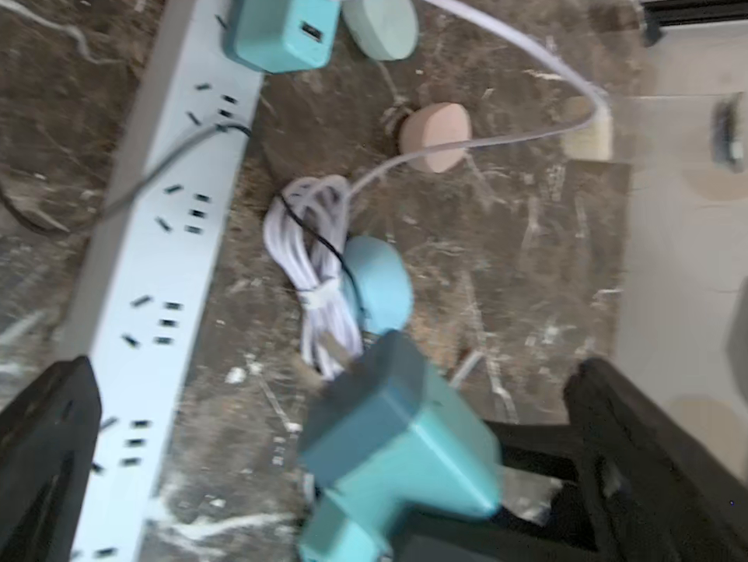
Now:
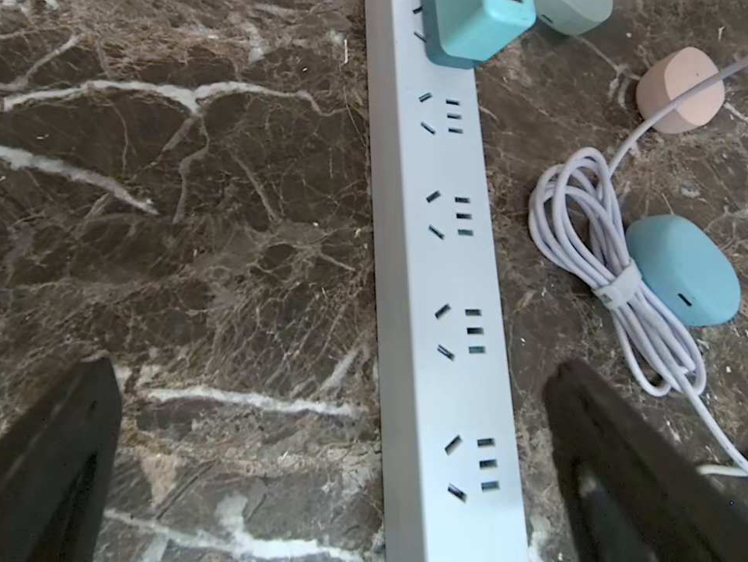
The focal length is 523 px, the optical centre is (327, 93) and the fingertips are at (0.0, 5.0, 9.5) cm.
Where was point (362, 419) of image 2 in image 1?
[27, 378]
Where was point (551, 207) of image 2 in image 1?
[289, 214]
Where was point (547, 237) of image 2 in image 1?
[275, 238]
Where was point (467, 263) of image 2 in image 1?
[185, 258]
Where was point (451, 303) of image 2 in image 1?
[153, 295]
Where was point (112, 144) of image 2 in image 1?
out of view
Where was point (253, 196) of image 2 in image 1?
out of view
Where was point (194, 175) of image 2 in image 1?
out of view
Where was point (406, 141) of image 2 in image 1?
[166, 125]
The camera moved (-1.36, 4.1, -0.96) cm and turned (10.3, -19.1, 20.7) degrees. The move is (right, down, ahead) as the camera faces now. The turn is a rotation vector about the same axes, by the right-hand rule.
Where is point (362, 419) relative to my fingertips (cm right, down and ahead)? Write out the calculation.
Same point in image 1: (27, 378)
Lens distortion: small
Corrected for the turn = (27, 378) rotated by (-10.3, 19.1, -20.7) degrees = (336, 541)
Parallax in y = 541 - 419 = 122 px
Pixels from centre = 541 - 93 = 448 px
Depth = (focal length × move down - pixels from centre × move ahead) / parallax = (523 × 4.1 - 448 × (-0.96)) / 122 = (2144.3 - (-430.08)) / 122 = 2574.38 / 122 = 21.1 cm
Right of the camera ≈ 1.4 cm
Down from the camera ≈ 12.3 cm
From the fingertips = (right, down, depth) - fingertips = (1.4, 12.3, 21.1) - (0.0, 5.0, 9.5) = (1.4, 7.3, 11.6) cm
Between the fingers? no
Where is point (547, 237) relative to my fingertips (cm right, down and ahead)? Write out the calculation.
Same point in image 1: (275, 238)
Lens distortion: small
Corrected for the turn = (275, 238) rotated by (-10.3, 19.1, -20.7) degrees = (532, 330)
Parallax in y = 330 - 237 = 93 px
Pixels from centre = 330 - 93 = 237 px
Depth = (focal length × move down - pixels from centre × move ahead) / parallax = (523 × 4.1 - 237 × (-0.96)) / 93 = (2144.3 - (-227.52)) / 93 = 2371.82 / 93 = 25.5 cm
Right of the camera ≈ 10.7 cm
Down from the camera ≈ 6.6 cm
From the fingertips = (right, down, depth) - fingertips = (10.7, 6.6, 25.5) - (0.0, 5.0, 9.5) = (10.7, 1.6, 16.0) cm
Between the fingers? no
